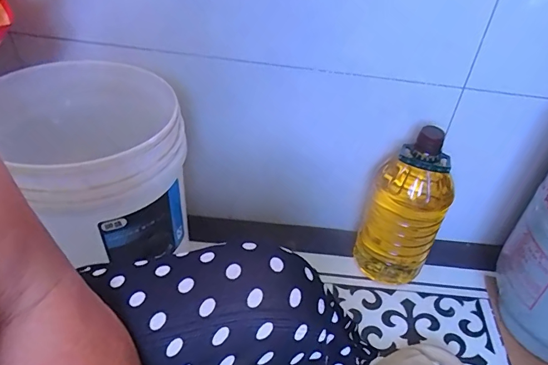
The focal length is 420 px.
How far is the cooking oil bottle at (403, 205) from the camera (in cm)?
83.4
